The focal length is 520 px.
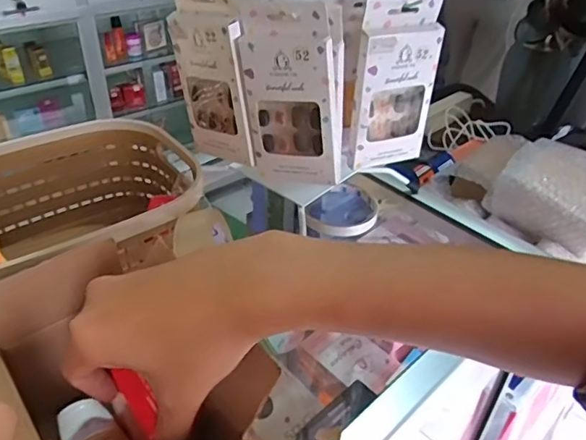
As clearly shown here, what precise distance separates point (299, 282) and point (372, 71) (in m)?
0.23

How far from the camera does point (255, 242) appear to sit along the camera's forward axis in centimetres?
24.9

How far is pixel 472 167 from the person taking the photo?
31.48 inches

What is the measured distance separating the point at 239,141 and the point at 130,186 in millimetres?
148

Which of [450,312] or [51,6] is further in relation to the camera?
[51,6]

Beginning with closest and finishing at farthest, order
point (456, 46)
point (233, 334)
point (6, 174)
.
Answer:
point (233, 334), point (6, 174), point (456, 46)

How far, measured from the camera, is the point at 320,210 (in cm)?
77.4

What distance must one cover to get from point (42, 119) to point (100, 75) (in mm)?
233

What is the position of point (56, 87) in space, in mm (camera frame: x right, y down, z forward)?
(-777, -436, 1733)

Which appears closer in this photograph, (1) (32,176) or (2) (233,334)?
(2) (233,334)

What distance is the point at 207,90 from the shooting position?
1.435 ft

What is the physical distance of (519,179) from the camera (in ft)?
2.31

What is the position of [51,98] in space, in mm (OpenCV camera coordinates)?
(-794, -399, 1735)

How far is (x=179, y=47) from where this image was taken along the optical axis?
42.3 centimetres

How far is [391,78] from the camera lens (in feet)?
1.36

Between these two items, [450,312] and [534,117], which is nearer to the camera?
[450,312]

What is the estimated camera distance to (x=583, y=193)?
69.5 cm

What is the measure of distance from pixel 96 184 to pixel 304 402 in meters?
0.32

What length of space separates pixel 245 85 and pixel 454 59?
2476mm

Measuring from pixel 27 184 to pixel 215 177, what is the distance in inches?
7.56

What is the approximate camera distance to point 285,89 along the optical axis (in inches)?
15.44

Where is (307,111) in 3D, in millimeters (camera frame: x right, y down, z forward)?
(11, -83, 402)

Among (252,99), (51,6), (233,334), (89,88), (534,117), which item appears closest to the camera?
(233,334)
